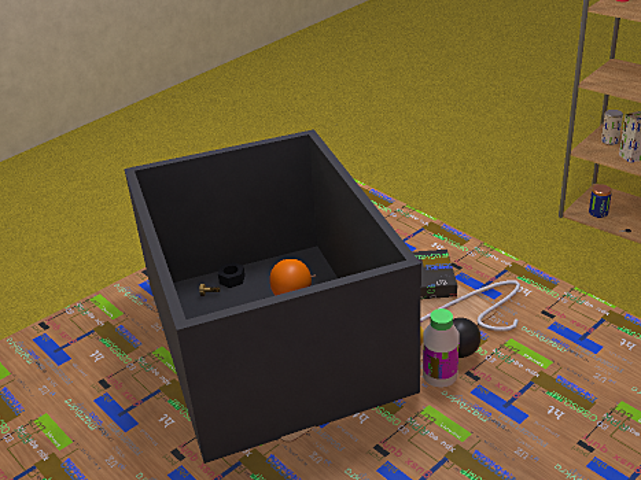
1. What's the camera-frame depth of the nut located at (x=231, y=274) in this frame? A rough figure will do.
The estimated depth of the nut located at (x=231, y=274) from the camera is 1326 millimeters.
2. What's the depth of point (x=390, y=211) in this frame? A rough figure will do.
The estimated depth of point (x=390, y=211) from the camera is 1495 millimeters.
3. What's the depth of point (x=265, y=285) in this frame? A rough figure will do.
The estimated depth of point (x=265, y=285) from the camera is 1330 millimeters.
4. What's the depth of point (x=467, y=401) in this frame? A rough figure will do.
The estimated depth of point (x=467, y=401) from the camera is 1094 millimeters.
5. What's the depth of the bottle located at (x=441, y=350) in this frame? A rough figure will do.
The estimated depth of the bottle located at (x=441, y=350) from the camera is 1081 millimeters.
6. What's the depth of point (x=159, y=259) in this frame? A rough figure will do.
The estimated depth of point (x=159, y=259) from the camera is 1030 millimeters.
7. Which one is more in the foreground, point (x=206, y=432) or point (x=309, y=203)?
Of point (x=206, y=432) and point (x=309, y=203), nearest the camera position is point (x=206, y=432).
